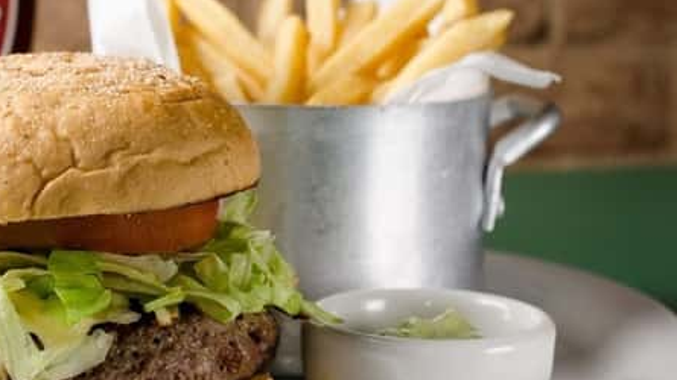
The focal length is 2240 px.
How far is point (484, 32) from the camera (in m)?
0.657
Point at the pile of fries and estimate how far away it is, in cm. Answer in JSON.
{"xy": [329, 38], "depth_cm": 68.1}
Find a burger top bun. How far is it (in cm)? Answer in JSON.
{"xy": [31, 145], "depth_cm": 53.1}
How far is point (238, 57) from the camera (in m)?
0.670
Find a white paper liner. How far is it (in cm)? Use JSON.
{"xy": [152, 32], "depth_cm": 64.8}
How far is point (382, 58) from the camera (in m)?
0.659
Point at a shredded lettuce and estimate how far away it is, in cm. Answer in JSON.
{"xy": [67, 292], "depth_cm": 53.1}
